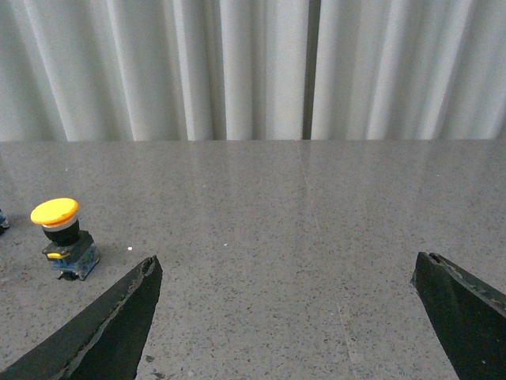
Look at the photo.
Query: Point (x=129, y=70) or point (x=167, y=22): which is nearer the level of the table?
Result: Point (x=129, y=70).
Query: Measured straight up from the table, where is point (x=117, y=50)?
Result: About 17.7 centimetres.
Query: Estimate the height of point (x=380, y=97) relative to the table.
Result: About 8.6 centimetres.
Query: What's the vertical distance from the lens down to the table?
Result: About 22.7 centimetres.
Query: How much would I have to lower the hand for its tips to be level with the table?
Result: About 15.8 centimetres.
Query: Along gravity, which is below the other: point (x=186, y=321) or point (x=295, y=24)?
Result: Point (x=186, y=321).
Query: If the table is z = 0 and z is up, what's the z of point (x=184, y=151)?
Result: About 0.0 centimetres.
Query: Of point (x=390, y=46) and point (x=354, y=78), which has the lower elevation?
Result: Point (x=354, y=78).
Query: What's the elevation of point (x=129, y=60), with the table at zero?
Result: About 15.9 centimetres.
